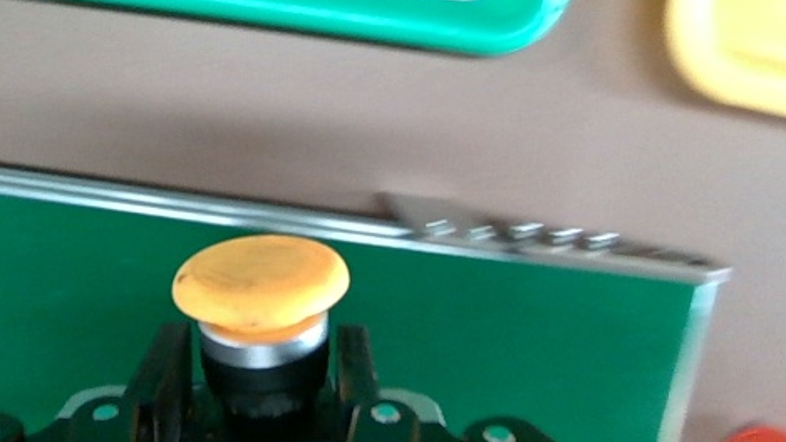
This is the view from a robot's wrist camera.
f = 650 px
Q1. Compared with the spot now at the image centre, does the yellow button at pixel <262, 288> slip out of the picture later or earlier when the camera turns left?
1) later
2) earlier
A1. 1) later

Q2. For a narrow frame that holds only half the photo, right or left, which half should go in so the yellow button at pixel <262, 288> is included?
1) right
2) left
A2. 2) left

